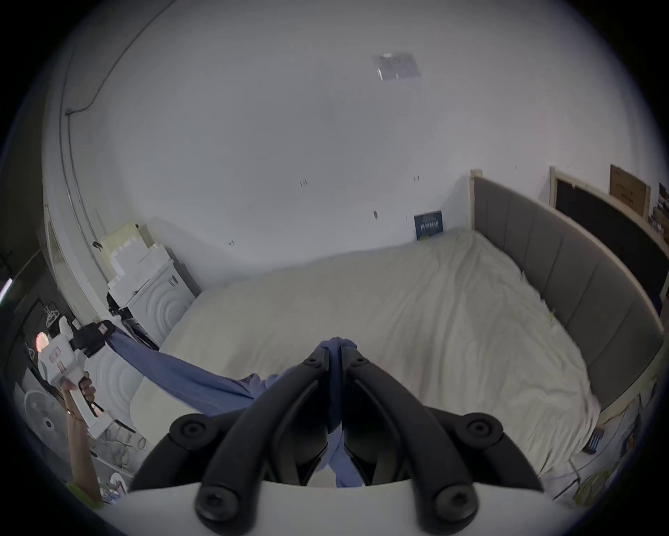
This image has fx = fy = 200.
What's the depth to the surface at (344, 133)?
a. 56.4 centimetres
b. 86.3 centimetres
b.
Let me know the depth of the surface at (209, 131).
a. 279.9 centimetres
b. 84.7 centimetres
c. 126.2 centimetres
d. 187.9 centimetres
b.
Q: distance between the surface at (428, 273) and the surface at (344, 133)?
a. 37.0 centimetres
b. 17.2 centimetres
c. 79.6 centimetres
c.
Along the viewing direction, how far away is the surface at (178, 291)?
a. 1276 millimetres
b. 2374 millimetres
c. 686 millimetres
a.
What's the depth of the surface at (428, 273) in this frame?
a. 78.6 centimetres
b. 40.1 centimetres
a.
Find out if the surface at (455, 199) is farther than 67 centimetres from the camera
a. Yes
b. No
a.
